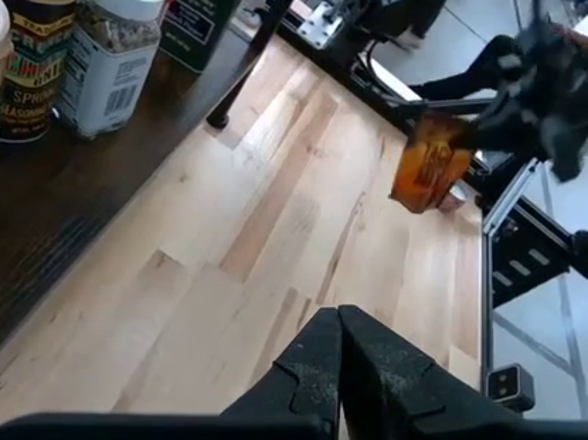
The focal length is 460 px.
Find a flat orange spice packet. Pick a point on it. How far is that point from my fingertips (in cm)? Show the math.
Where the fingertips would meet: pixel (333, 327), depth ~ 11.0 cm
Flat orange spice packet: pixel (430, 159), depth ~ 47.5 cm
Forward = object depth - fingertip depth = 47.5 - 11.0 = 36.5 cm
Right of the fingertips ~ 13.4 cm
Down from the fingertips ~ -11.0 cm
Distance = sqrt(forward**2 + right**2 + down**2) = sqrt(36.5**2 + 13.4**2 + (-11.0)**2) = 40.4 cm
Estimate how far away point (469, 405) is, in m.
0.061
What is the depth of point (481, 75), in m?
0.526
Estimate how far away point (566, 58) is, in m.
0.396
